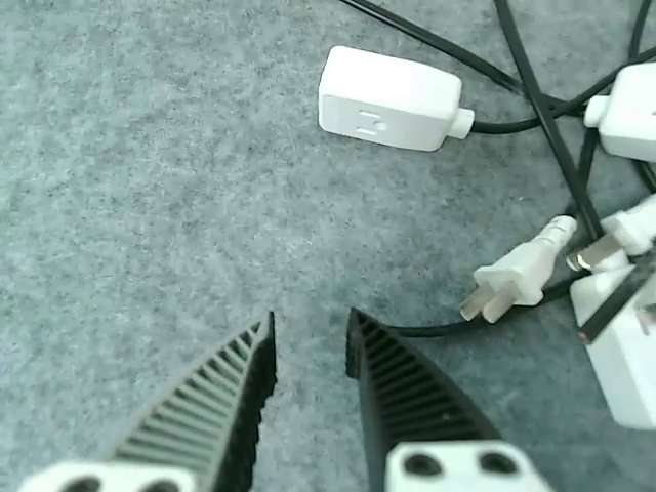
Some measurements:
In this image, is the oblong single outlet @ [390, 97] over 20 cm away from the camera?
No
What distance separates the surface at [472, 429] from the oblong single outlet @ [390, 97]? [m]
0.106 m
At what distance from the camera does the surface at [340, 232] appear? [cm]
16.1 cm
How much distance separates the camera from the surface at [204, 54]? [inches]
7.0 in
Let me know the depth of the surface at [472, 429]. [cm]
7.3 cm
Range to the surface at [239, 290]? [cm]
15.7 cm
